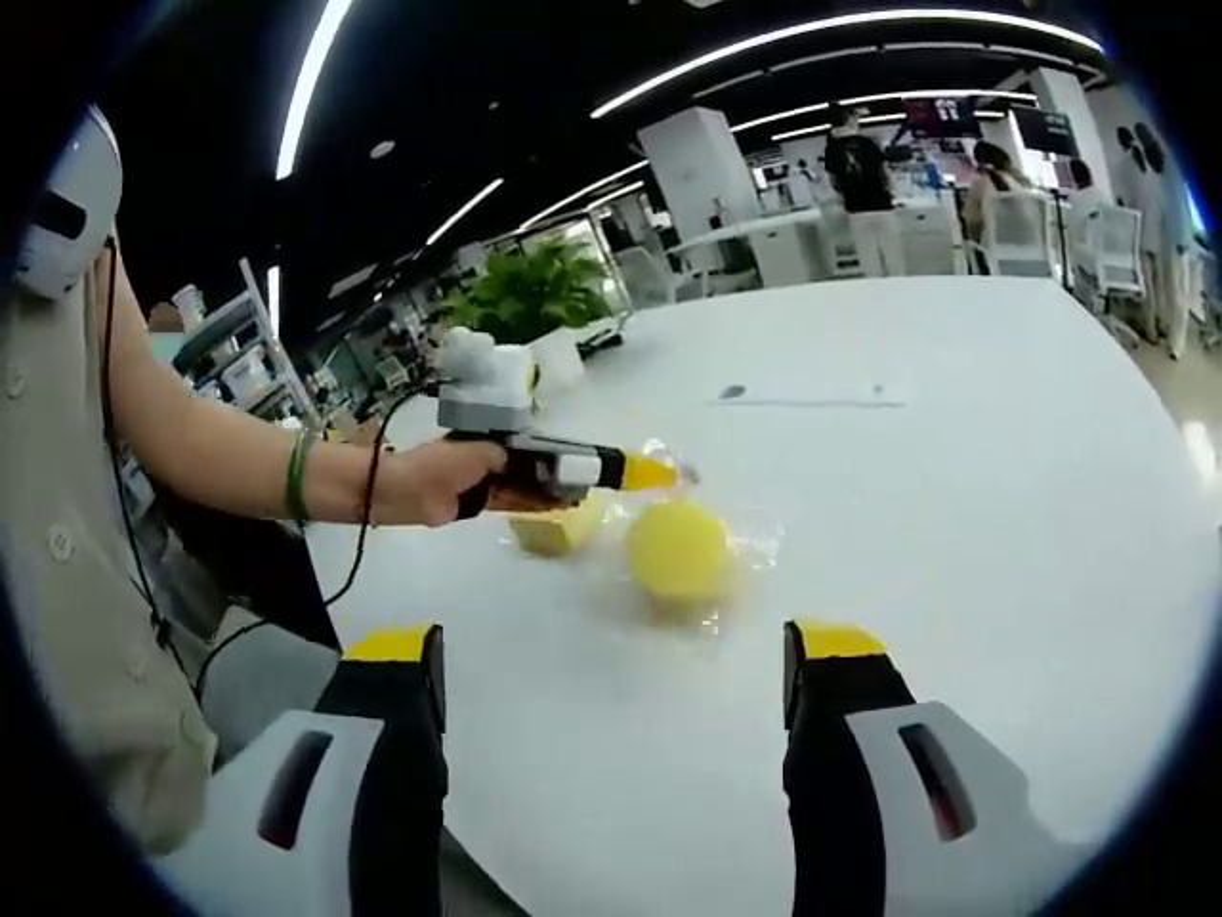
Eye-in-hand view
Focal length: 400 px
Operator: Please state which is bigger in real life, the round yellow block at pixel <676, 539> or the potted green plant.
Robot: potted green plant
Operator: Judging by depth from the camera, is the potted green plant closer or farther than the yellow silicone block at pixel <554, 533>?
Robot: farther
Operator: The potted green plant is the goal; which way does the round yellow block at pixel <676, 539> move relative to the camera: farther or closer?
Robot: farther
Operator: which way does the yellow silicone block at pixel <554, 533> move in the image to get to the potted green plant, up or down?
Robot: up
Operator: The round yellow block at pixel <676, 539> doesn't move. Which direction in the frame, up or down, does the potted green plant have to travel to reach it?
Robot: down
